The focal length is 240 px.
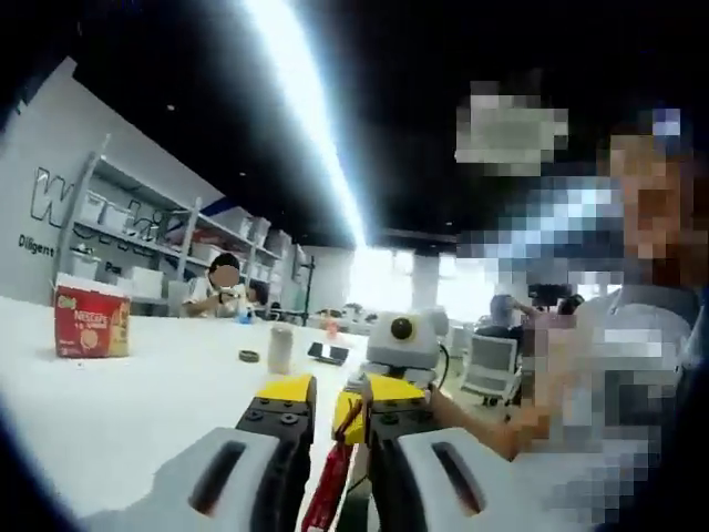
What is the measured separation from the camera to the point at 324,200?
367.8 cm

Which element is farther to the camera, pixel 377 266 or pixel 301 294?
pixel 377 266

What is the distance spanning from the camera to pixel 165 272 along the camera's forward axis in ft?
7.923

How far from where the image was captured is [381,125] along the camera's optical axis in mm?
1911

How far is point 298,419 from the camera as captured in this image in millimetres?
62

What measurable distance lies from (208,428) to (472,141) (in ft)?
7.529

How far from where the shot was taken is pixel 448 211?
332.6 cm

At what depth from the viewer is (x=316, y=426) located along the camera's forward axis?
388mm

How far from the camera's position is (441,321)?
23.0cm

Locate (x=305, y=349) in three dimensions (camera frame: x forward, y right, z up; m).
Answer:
(1.113, -0.205, -0.403)

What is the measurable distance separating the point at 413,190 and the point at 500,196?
4.015ft

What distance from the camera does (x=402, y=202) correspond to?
334.7 centimetres

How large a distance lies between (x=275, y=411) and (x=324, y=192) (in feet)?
11.739

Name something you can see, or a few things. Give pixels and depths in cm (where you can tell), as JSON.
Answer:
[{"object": "small pale cylindrical cup", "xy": [280, 349], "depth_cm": 68.7}, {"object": "small dark ring", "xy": [250, 357]}, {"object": "red coffee pouch", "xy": [331, 488]}, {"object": "smooth white table", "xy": [133, 400]}]

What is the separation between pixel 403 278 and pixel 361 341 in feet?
10.755

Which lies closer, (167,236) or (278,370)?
(278,370)

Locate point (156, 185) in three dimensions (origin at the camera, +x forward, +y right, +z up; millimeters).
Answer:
(2074, -2376, 1046)

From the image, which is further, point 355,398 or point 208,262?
point 208,262
